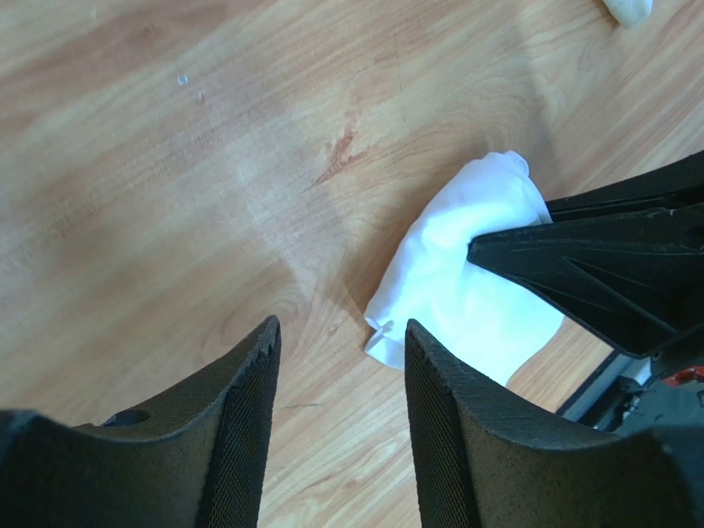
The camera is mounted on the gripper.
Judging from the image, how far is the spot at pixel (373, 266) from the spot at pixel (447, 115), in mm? Approx. 70 mm
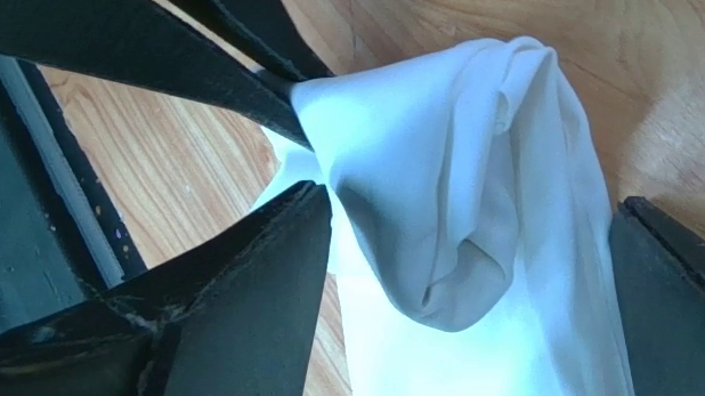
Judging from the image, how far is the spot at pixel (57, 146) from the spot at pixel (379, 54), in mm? Approx. 184 mm
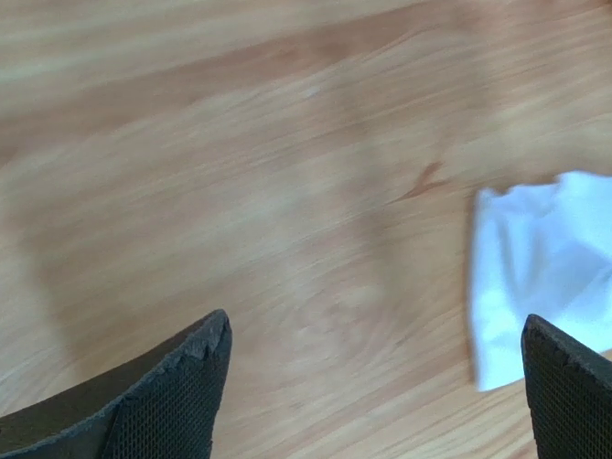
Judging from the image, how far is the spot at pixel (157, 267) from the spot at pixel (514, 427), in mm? Approx. 173 mm
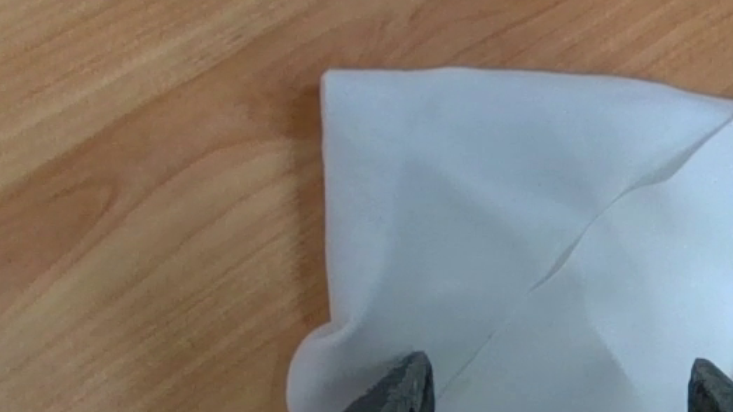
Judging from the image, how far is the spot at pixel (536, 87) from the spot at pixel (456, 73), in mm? Approx. 14 mm
